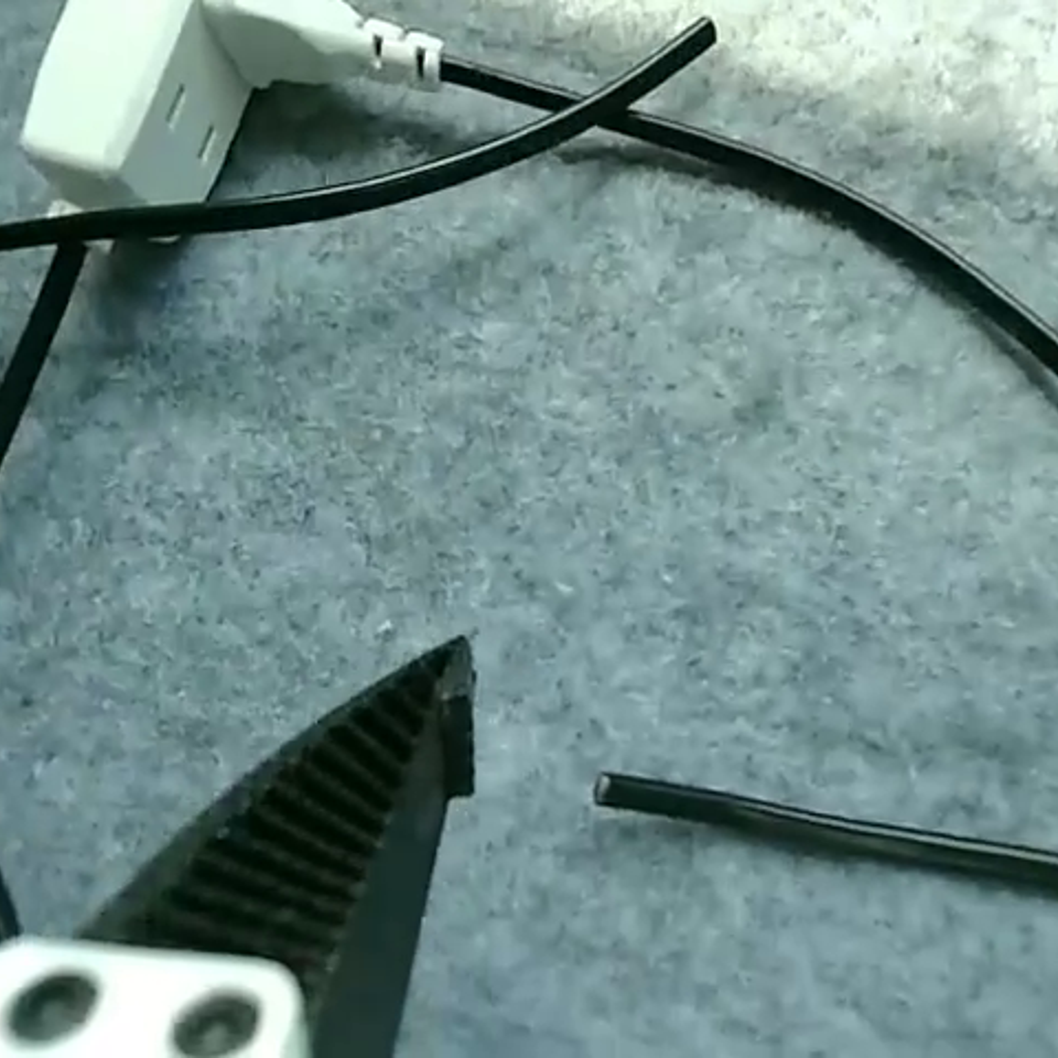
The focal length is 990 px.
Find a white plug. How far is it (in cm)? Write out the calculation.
Position in the image: (318, 34)
Edges: (218, 42), (441, 45)
Span in the image = sqrt((441 - 218)^2 + (45 - 42)^2) = 223 px
Actual span ≈ 3.8 cm
Distance = focal length * actual span / span in the image = 990 * 3.8 / 223 = 16.9 cm
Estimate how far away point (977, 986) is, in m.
0.147
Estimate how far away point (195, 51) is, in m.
0.164
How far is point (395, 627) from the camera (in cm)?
16.6
